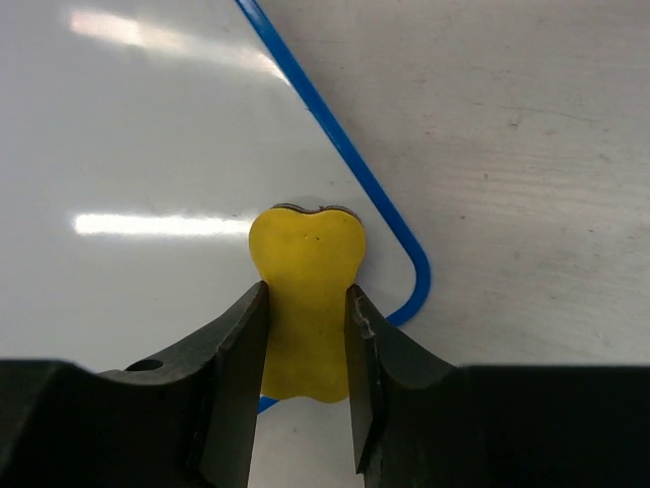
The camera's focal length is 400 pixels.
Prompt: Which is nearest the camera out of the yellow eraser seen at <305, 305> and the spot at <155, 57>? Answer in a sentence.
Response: In this photo, of the yellow eraser seen at <305, 305> and the spot at <155, 57>, the one closer to the camera is the yellow eraser seen at <305, 305>.

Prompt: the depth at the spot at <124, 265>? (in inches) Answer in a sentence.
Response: The spot at <124, 265> is at a depth of 9.5 inches.

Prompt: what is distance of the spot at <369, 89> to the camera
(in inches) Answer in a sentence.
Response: From the lens, the spot at <369, 89> is about 6.7 inches away.

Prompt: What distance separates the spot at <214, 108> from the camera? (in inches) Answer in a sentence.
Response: In camera coordinates, the spot at <214, 108> has a depth of 8.1 inches.

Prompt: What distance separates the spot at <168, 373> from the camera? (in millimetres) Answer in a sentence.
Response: The distance from the camera to the spot at <168, 373> is 68 millimetres.

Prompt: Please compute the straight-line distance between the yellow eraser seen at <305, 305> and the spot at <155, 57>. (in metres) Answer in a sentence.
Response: The yellow eraser seen at <305, 305> and the spot at <155, 57> are 0.178 metres apart.

